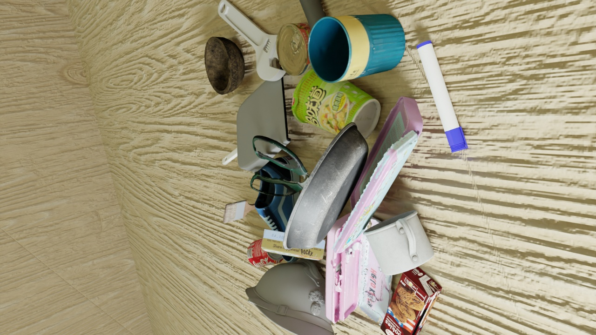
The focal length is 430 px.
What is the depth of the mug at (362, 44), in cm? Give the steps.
Edge pixels: (308, 48), (405, 48)
Real size ~ 13.2 cm
Apparent size = 405 - 308 = 97 px
Distance from the camera = focal length * real size / apparent size = 430 * 13.2 / 97 = 58.5 cm
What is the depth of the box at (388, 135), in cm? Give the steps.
Edge pixels: (407, 97), (352, 208)
Real size ~ 17.4 cm
Apparent size = sqrt((407 - 352)**2 + (208 - 97)**2) = 124 px
Distance from the camera = focal length * real size / apparent size = 430 * 17.4 / 124 = 60.3 cm
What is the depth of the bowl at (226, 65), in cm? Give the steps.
Edge pixels: (222, 37), (222, 94)
Real size ~ 12.4 cm
Apparent size = 94 - 37 = 57 px
Distance from the camera = focal length * real size / apparent size = 430 * 12.4 / 57 = 93.5 cm
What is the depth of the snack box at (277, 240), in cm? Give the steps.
Edge pixels: (262, 239), (324, 251)
Real size ~ 11.5 cm
Apparent size = sqrt((324 - 262)**2 + (251 - 239)**2) = 63 px
Distance from the camera = focal length * real size / apparent size = 430 * 11.5 / 63 = 78.5 cm
